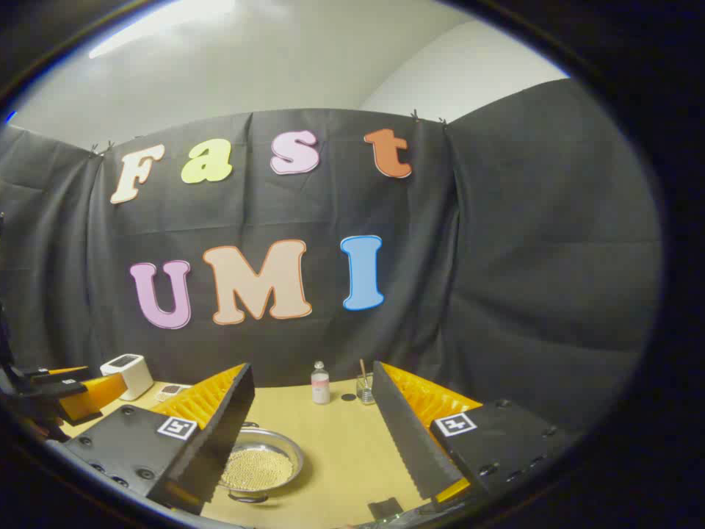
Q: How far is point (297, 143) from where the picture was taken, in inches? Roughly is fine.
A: Maybe 34 inches.
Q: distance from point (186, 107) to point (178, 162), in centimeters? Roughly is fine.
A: roughly 52 centimeters
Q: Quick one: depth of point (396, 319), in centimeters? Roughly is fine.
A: Point (396, 319) sits about 93 centimeters away.
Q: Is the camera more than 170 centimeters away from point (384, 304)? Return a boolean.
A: False
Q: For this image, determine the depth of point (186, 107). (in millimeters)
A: Its depth is about 770 millimeters.
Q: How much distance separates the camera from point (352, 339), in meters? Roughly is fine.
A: Around 0.91 meters.
